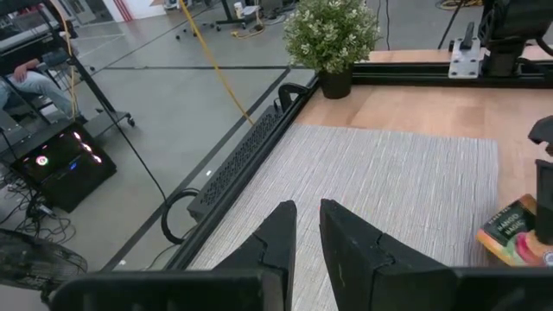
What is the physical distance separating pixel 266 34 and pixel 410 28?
6.178ft

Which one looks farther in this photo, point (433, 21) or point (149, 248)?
point (433, 21)

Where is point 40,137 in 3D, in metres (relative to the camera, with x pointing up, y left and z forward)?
(0.139, 1.587, 1.839)

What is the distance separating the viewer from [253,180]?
0.504 meters

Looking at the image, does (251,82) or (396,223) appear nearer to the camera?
(396,223)

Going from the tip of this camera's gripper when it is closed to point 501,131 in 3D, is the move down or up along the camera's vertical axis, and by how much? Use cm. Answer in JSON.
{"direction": "up", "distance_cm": 6.3}

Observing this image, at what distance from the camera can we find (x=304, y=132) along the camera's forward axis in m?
0.572

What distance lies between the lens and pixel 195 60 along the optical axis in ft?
12.284

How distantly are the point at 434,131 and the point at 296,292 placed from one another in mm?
355

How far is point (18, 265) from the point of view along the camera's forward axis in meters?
1.242

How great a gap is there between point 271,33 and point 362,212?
12.726ft

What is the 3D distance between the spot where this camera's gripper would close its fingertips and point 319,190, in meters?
0.346

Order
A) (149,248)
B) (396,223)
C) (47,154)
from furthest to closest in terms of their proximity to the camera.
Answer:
(47,154), (149,248), (396,223)

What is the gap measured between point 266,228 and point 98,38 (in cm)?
681.9

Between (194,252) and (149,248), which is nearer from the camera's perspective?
(194,252)

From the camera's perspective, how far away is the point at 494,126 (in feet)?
1.502

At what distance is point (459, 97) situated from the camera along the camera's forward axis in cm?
53.3

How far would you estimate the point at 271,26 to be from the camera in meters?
4.061

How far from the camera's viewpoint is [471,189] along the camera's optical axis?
383mm

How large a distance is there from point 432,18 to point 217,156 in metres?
2.610

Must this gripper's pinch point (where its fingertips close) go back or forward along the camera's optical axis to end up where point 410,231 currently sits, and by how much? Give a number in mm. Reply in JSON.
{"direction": "forward", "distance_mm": 250}

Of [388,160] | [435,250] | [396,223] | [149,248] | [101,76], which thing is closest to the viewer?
[435,250]

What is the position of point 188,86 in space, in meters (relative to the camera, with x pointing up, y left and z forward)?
(0.811, 1.015, 3.150)

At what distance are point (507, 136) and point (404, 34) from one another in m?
2.720

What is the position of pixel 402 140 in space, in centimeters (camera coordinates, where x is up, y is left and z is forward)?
(3.2, -21.6, 48.7)

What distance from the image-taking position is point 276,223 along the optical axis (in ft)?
0.269

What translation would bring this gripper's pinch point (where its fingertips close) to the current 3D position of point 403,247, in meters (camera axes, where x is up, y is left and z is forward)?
(-0.002, -0.019, -0.044)
